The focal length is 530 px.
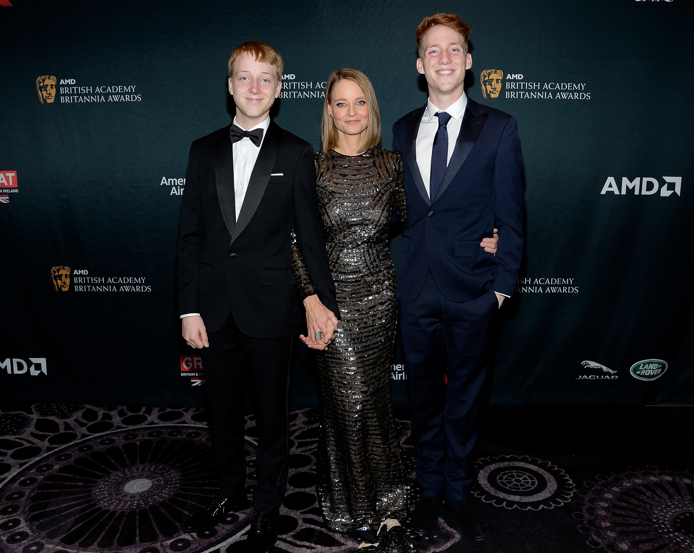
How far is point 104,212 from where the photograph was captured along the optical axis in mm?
3582

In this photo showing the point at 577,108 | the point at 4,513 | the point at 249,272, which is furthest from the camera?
the point at 577,108

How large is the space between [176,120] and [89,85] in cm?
61

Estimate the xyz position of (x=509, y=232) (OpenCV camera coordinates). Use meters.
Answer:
(0.66, -0.18, 2.15)

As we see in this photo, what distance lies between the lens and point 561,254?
3548 millimetres

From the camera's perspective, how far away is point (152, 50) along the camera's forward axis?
11.3 feet

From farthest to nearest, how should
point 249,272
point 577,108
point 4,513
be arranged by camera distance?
point 577,108
point 4,513
point 249,272

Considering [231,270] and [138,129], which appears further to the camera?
[138,129]

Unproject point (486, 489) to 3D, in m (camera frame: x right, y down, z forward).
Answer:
(0.72, 1.10, 2.72)

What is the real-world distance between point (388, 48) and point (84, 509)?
310 centimetres

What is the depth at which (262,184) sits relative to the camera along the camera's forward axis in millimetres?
2103

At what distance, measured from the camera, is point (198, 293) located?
2.21 m

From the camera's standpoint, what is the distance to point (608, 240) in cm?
351

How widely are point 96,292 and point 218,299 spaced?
1.94 meters

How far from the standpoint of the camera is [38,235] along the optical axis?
3.64 meters

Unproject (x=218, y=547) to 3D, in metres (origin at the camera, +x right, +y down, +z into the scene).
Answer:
(-0.56, 1.18, 2.31)

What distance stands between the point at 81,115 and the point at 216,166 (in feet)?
6.34

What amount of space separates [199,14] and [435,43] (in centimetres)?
195

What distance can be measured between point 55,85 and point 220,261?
229 centimetres

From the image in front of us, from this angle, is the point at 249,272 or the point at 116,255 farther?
the point at 116,255

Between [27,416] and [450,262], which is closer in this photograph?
[450,262]

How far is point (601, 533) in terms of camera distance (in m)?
2.37

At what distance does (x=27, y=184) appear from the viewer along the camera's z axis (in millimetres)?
3595
